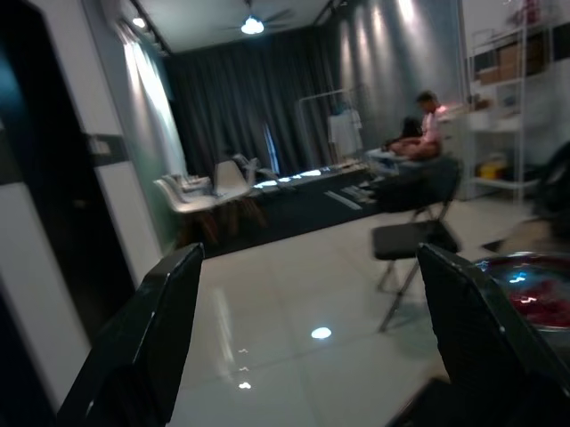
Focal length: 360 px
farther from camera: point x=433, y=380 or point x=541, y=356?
point x=433, y=380
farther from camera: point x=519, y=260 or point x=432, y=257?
point x=519, y=260
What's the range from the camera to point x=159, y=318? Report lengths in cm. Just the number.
7.5
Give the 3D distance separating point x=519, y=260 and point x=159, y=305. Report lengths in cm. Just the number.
48.9
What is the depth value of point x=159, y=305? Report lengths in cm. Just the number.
7.6
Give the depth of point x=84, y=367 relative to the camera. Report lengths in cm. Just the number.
6.7
